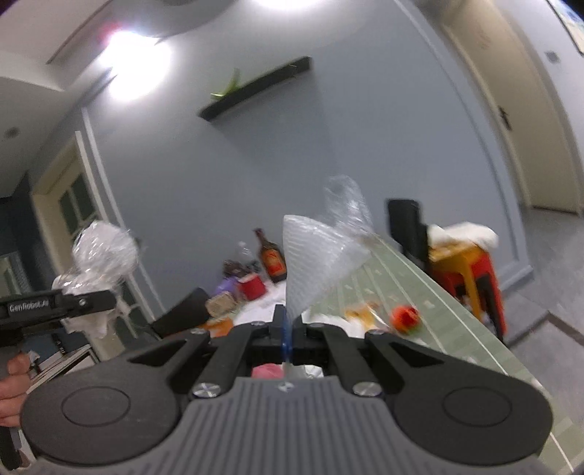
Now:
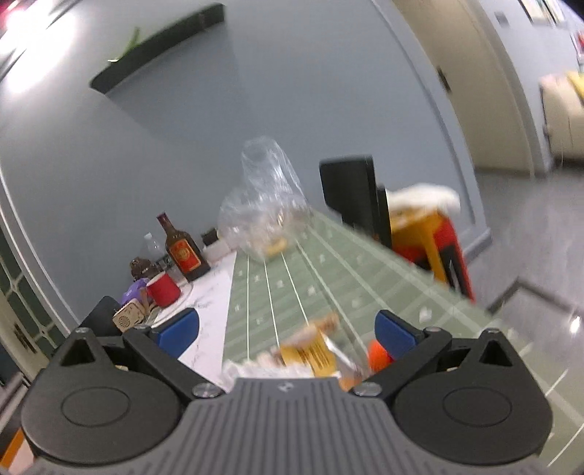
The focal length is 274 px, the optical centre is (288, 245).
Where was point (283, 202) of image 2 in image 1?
[355, 229]
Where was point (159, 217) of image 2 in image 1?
[255, 231]
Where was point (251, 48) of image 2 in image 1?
[333, 96]
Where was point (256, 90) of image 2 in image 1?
[338, 133]
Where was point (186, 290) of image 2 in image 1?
[270, 289]
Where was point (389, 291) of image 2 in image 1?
[413, 292]
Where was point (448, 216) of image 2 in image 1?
[487, 250]
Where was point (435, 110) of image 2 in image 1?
[487, 155]
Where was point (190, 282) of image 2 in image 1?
[274, 283]
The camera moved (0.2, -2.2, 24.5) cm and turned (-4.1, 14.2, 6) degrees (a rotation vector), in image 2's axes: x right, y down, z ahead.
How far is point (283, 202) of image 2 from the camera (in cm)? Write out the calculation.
In image 1: (355, 229)
Lens distortion: small
With the camera's turn undone = (355, 229) rotated by (4.1, -14.2, -6) degrees = (283, 207)
Shift in y = 207 - 202 = 5 px, too small to triangulate
Estimated depth ≈ 66.9 cm
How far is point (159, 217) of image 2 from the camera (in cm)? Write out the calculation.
In image 1: (255, 231)
Lens distortion: too large to triangulate
Estimated depth ≈ 84.0 cm
